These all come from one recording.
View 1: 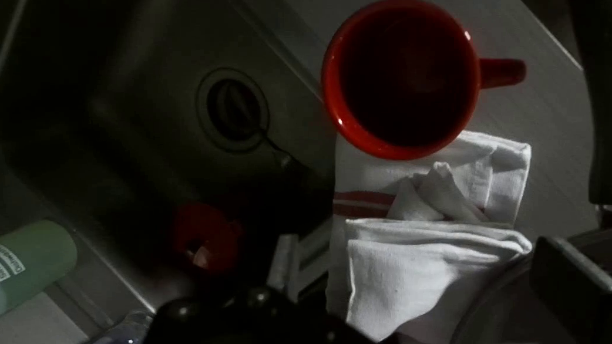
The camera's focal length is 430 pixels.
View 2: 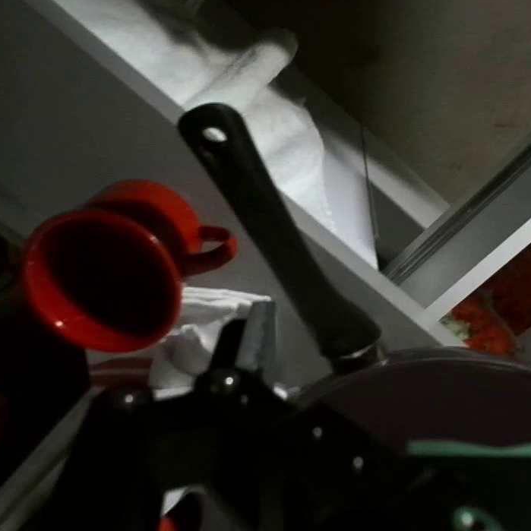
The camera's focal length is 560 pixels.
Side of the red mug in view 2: left.
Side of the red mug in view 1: right.
